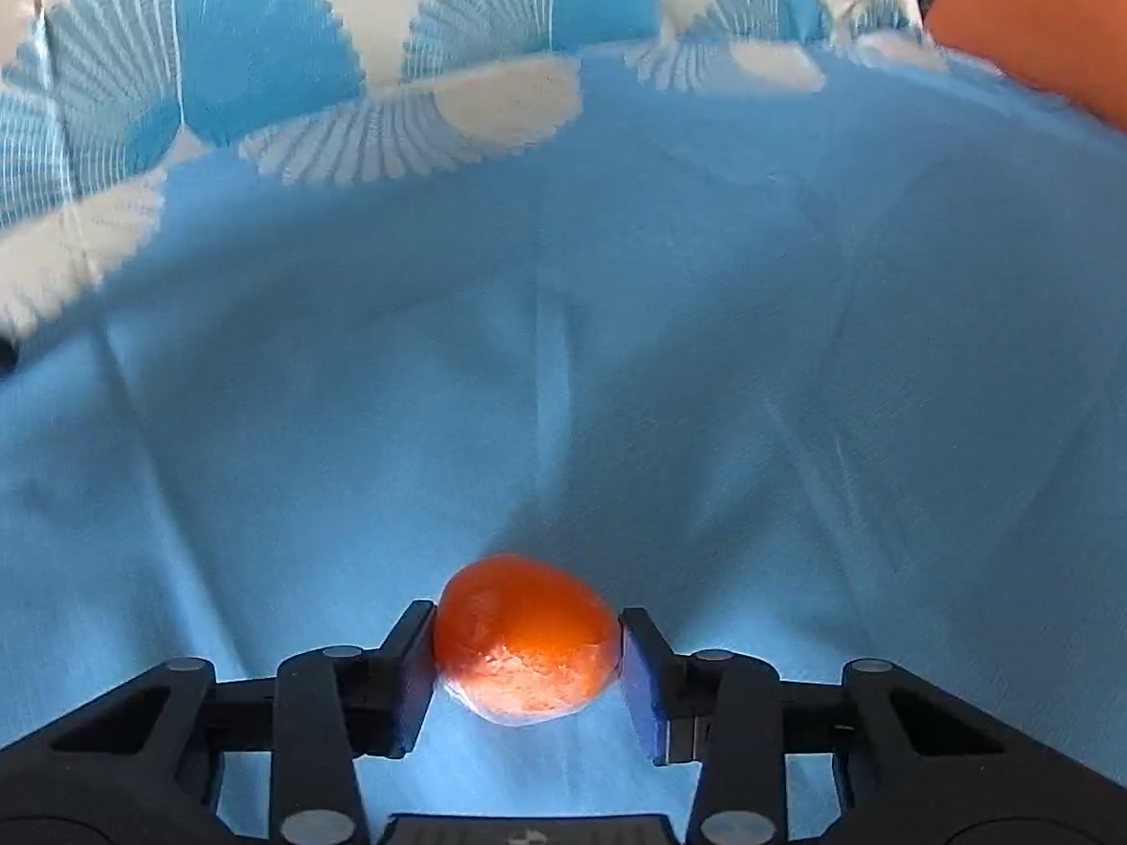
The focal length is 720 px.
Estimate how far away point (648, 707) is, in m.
0.10
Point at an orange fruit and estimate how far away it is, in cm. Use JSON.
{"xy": [526, 638], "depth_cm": 12.5}
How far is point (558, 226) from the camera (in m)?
0.32
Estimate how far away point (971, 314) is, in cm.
27.1
